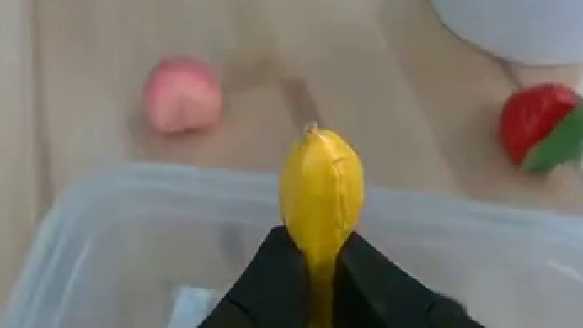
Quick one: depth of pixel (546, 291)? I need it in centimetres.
16.7
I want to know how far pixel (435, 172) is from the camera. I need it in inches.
9.0
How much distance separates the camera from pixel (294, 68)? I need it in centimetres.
25.8
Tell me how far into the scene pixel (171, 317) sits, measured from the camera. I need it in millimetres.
194
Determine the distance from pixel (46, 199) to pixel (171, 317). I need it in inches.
2.9
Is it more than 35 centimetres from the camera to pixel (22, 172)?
No
